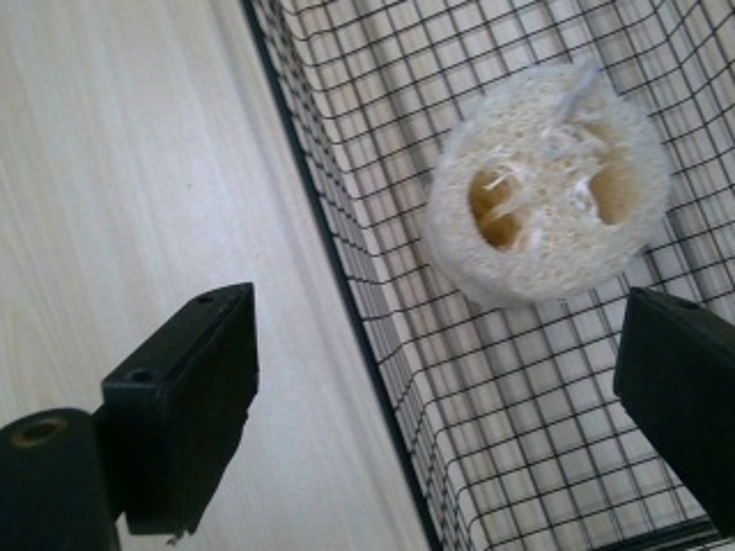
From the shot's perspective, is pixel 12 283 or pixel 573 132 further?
pixel 12 283

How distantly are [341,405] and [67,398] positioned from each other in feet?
0.434

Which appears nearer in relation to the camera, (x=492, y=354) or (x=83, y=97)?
(x=492, y=354)

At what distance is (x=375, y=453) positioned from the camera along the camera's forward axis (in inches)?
8.48

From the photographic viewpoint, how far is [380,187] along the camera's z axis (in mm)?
221

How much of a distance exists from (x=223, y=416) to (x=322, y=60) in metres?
0.190

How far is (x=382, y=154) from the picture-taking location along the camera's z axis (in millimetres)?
221

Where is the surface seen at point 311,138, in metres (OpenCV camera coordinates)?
(-0.025, -0.061, 0.223)

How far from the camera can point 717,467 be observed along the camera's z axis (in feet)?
0.229

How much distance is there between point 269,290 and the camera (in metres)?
0.227

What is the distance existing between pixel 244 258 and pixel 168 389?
170mm

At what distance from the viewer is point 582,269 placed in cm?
13.3

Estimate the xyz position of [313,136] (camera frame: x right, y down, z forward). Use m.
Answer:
(-0.024, -0.062, 0.224)

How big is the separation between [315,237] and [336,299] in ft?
0.096

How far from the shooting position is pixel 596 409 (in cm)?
20.1

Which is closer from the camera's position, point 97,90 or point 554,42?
point 554,42

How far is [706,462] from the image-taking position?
0.072 m

